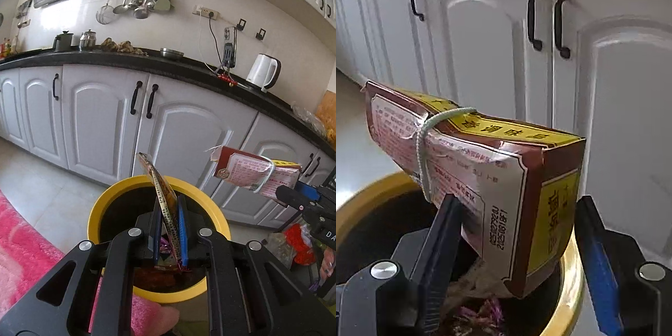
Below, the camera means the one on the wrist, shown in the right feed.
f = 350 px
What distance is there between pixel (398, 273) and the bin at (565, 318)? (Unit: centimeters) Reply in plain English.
~21.0 centimetres
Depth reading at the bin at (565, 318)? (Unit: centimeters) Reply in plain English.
25.4 centimetres, roughly.
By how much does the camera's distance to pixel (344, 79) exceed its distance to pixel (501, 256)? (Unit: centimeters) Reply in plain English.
Close to 161.9 centimetres.
